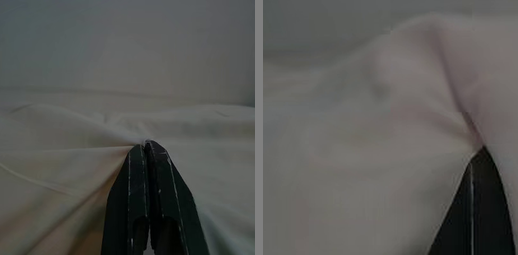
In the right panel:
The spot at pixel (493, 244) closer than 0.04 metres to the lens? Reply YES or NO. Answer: NO
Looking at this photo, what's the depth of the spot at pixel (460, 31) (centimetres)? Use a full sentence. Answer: The spot at pixel (460, 31) lies at roughly 12.8 centimetres from the camera.
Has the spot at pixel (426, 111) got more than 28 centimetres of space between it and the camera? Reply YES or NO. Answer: NO
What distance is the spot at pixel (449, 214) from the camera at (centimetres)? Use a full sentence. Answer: The spot at pixel (449, 214) appears at a camera distance of 7.7 centimetres.
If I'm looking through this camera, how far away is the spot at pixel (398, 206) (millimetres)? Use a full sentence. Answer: Looking through the camera, the spot at pixel (398, 206) is about 113 millimetres away.
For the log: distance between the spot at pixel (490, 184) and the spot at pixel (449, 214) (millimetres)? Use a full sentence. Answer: Measured point to point, the spot at pixel (490, 184) and the spot at pixel (449, 214) are 8 millimetres apart.
